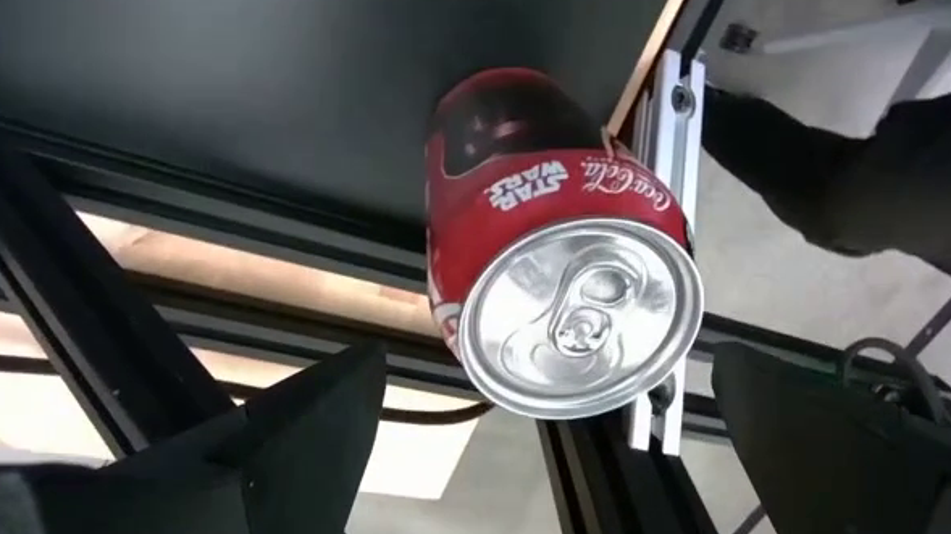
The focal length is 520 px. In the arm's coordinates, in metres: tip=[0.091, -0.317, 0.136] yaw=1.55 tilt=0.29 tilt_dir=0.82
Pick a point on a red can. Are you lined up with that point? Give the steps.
Red can: at (554, 241)
Going straight down, the gripper lands at: (543, 348)
Gap right in the image ≈ 0.001 m
Gap up in the image ≈ 0.025 m
Image right, in the arm's axes = (cos(yaw), sin(yaw)) = (cos(1.55), sin(1.55)) = (0.021, 1.000)
Image up, in the arm's axes = (-sin(yaw), cos(yaw)) = (-1.000, 0.021)
Move = gap right × image right + gap up × image up = 0.001 × (0.021, 1.000) + 0.025 × (-1.000, 0.021) = (-0.025, 0.002) m
Target = tip + move = (0.091, -0.317) + (-0.025, 0.002) = (0.066, -0.315) m
Length of the move = √((-0.025)² + 0.002²) = 0.025 m
Lined up (within 0.02 m)? 0.025 ≥ 0.02, so no
